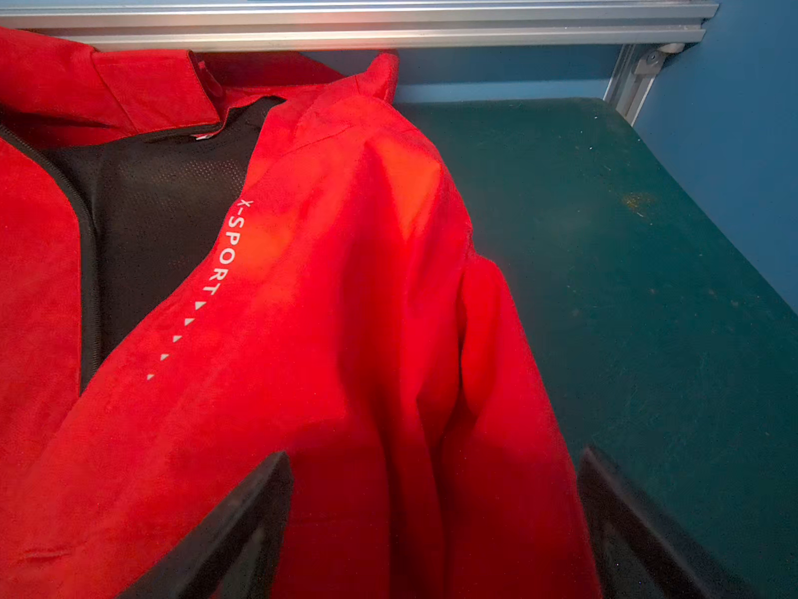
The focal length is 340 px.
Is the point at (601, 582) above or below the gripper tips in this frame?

below

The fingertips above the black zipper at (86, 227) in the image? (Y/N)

N

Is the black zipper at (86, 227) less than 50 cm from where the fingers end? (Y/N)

Y

